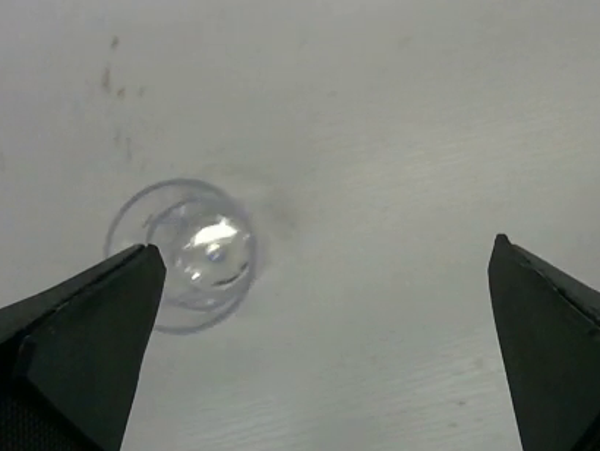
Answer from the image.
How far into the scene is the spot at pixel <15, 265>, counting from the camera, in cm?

43.2 cm

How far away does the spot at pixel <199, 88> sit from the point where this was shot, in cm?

43.5 cm

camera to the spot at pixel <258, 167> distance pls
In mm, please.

427 mm

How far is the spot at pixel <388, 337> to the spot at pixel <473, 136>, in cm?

16.2 cm

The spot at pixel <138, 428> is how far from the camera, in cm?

41.5 cm

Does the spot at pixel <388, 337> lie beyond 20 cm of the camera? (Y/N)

Y

